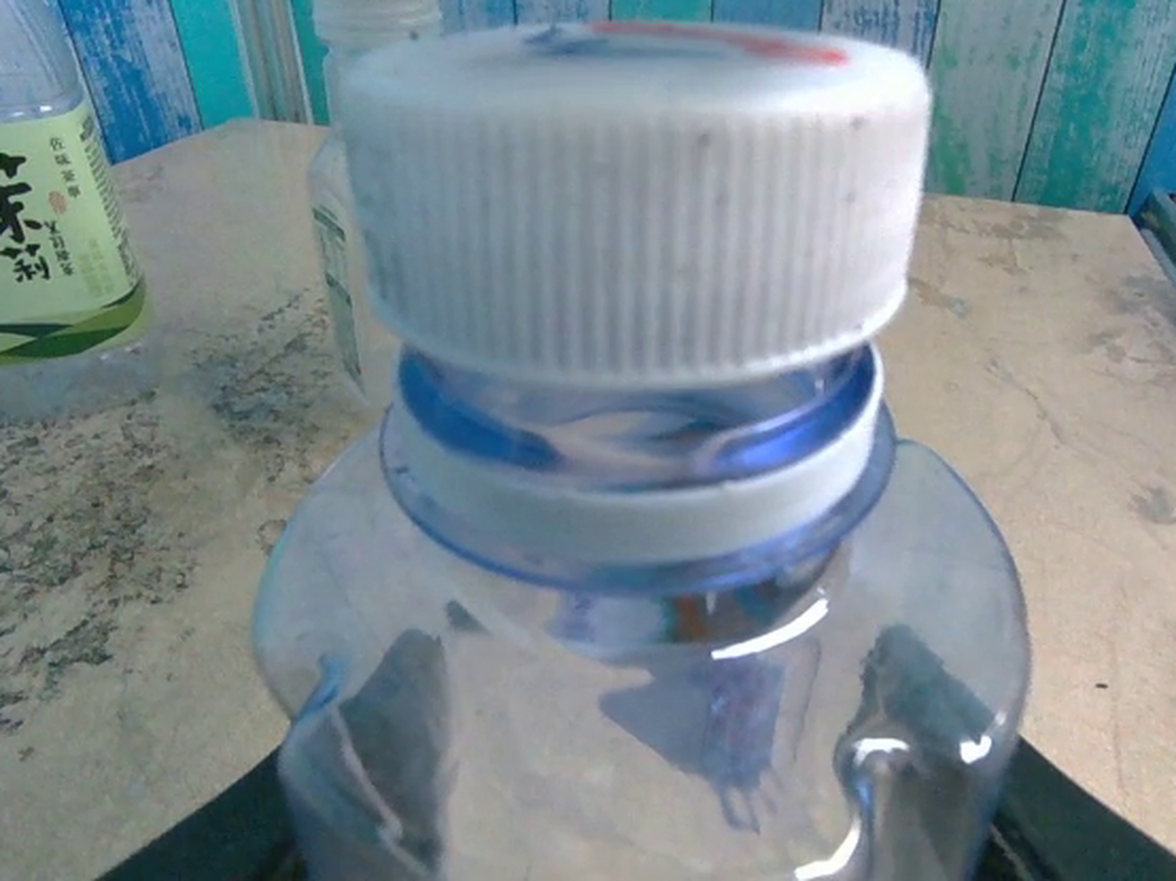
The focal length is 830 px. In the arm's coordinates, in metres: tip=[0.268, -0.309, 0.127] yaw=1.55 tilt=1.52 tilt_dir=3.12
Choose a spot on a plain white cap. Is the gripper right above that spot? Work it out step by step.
Plain white cap: pixel (361, 5)
Going straight down, the gripper lands: below the picture
Error right in the picture ≈ -0.091 m
Error up in the picture ≈ 0.212 m
Picture right, in the arm's axes = (cos(yaw), sin(yaw)) = (cos(1.55), sin(1.55)) = (0.021, 1.000)
Picture up, in the arm's axes = (-sin(yaw), cos(yaw)) = (-1.000, 0.021)
Move = error right * picture right + error up * picture up = -0.091 * (0.021, 1.000) + 0.212 * (-1.000, 0.021) = (-0.214, -0.087) m
Target = tip + move = (0.268, -0.309) + (-0.214, -0.087) = (0.054, -0.396) m
Length of the move = sqrt((-0.214)^2 + (-0.087)^2) = 0.231 m
Lined up (within 0.02 m)? 0.231 >= 0.02, so no
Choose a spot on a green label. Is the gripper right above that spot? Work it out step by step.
Green label: pixel (56, 287)
Going straight down, the gripper lands: below the picture
Error right in the picture ≈ -0.219 m
Error up in the picture ≈ 0.208 m
Picture right, in the arm's axes = (cos(yaw), sin(yaw)) = (cos(1.55), sin(1.55)) = (0.021, 1.000)
Picture up, in the arm's axes = (-sin(yaw), cos(yaw)) = (-1.000, 0.021)
Move = error right * picture right + error up * picture up = -0.219 * (0.021, 1.000) + 0.208 * (-1.000, 0.021) = (-0.213, -0.215) m
Target = tip + move = (0.268, -0.309) + (-0.213, -0.215) = (0.055, -0.524) m
Length of the move = sqrt((-0.213)^2 + (-0.215)^2) = 0.303 m
Lined up (within 0.02 m)? 0.303 >= 0.02, so no
